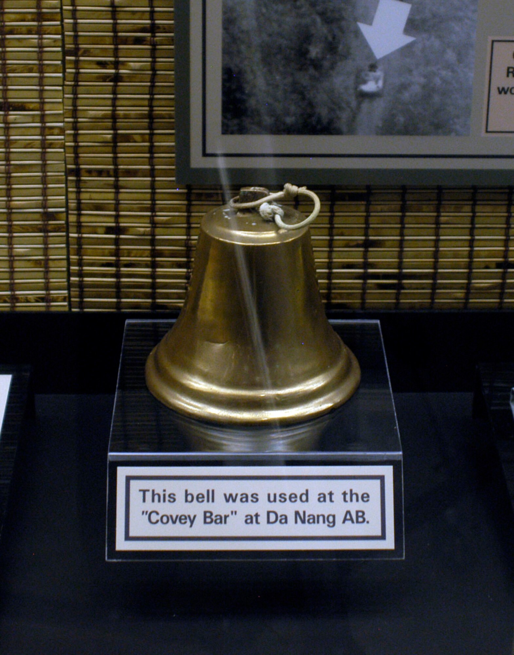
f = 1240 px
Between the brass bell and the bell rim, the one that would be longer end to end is the brass bell.
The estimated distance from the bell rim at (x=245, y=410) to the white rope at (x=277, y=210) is 6 in.
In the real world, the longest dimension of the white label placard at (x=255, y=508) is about 8 in.
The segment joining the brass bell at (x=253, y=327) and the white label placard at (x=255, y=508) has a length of 6 in.
